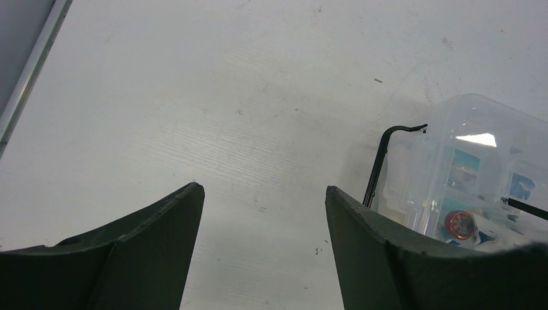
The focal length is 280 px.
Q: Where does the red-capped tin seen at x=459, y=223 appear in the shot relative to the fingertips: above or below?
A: below
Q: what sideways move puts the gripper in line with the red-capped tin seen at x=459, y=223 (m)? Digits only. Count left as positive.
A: -0.172
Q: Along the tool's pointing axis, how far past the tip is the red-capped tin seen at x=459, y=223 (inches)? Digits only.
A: 1.3
